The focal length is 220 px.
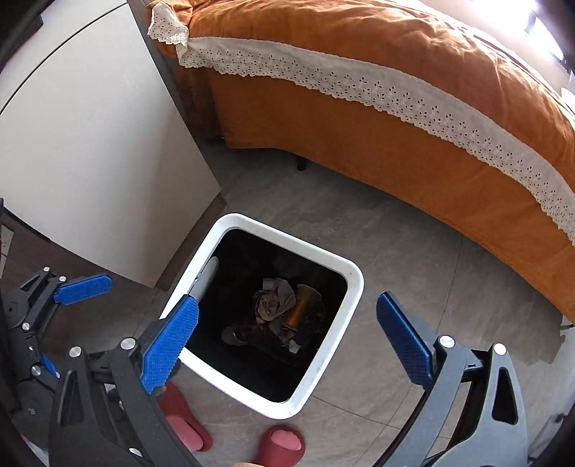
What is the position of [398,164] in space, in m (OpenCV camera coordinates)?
(0.220, -0.142, 0.383)

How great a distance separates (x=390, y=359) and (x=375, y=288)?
0.625ft

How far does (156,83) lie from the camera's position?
25.8cm

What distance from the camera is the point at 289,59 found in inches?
11.16

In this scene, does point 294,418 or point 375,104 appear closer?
point 375,104

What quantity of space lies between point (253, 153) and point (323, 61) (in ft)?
1.699

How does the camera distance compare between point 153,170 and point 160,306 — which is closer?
point 153,170

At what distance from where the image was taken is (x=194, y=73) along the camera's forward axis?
39.1 centimetres

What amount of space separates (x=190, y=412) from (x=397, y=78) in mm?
843

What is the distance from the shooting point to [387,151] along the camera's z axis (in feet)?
1.216

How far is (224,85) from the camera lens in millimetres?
395

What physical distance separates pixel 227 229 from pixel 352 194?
17.85 inches

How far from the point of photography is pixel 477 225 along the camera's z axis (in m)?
0.358

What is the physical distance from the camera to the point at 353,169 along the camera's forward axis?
0.483m

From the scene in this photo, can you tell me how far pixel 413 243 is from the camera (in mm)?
546

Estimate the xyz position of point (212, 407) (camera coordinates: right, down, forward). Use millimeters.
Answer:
(-195, 446, 422)

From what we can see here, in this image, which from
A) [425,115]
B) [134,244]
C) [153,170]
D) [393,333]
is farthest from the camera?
[134,244]

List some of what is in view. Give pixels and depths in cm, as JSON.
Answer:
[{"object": "bin", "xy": [352, 284], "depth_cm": 24.1}]
